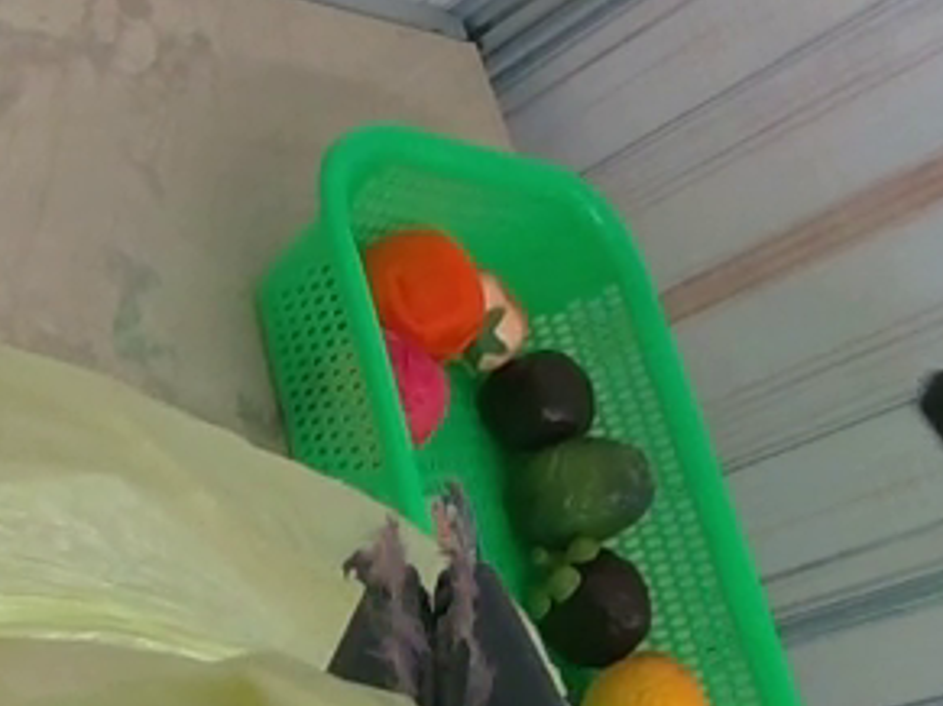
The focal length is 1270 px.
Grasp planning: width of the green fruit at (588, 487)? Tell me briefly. The span of the green fruit at (588, 487) from edge to edge is 5.6 centimeters.
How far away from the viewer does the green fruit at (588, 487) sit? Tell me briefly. Along the camera's viewing axis, the green fruit at (588, 487) is 67.3 centimeters out.
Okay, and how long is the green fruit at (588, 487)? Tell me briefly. The longest visible dimension of the green fruit at (588, 487) is 7.9 centimeters.
